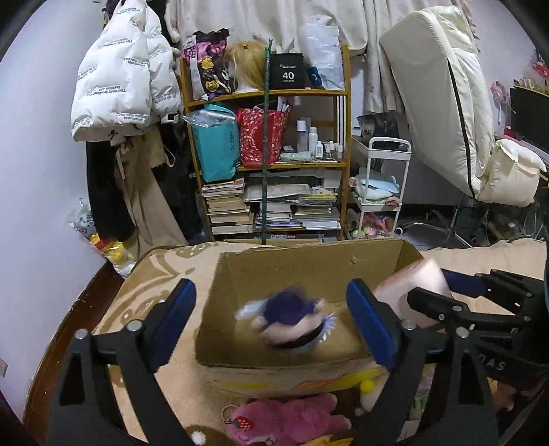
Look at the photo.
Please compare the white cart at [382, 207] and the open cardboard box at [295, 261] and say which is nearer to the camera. The open cardboard box is closer to the camera.
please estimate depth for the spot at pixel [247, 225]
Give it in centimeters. I'd say 102.1 cm.
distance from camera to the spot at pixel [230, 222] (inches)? 39.9 in or so.
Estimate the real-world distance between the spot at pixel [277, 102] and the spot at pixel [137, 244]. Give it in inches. They're about 35.2 in apart.
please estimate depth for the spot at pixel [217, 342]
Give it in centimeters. It's about 17.9 cm away.
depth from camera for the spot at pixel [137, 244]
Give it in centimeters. Looks like 86.5 cm.
